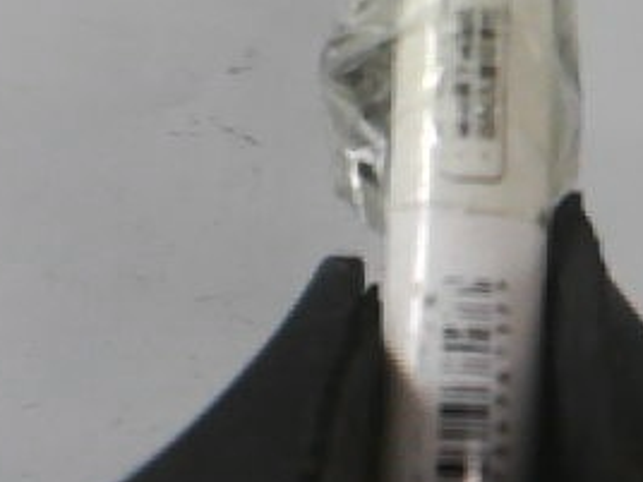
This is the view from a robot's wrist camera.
How far does the marker at pixel (469, 157) lie from the point of view of this shot?
The camera is 4.2in from the marker at pixel (469, 157).

Now find how far pixel (627, 320) is from the marker at pixel (469, 157).
About 0.8in, straight-line.

Could you estimate how far pixel (382, 224) is from the camera?
Roughly 4.6in.

